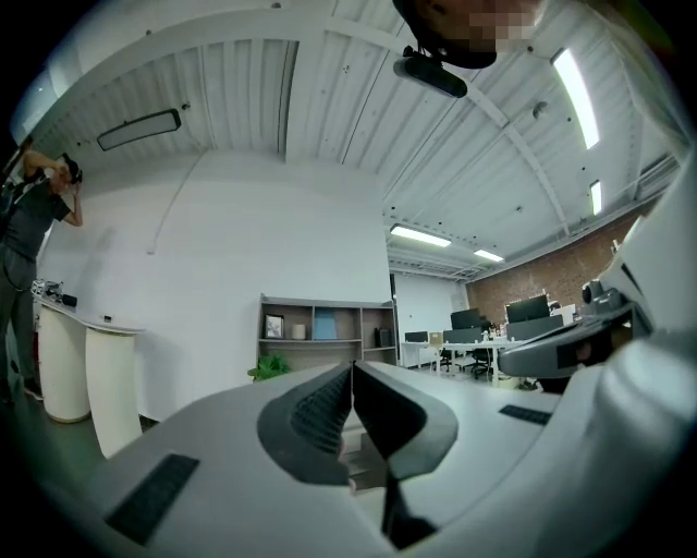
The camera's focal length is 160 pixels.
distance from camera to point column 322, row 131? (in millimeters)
1263 millimeters
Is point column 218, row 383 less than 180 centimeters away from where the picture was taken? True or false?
True
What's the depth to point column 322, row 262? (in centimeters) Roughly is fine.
119 centimeters
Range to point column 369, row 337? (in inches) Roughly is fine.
44 inches
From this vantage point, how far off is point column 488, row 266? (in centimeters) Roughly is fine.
408 centimeters
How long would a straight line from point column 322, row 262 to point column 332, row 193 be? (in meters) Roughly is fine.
0.72 meters
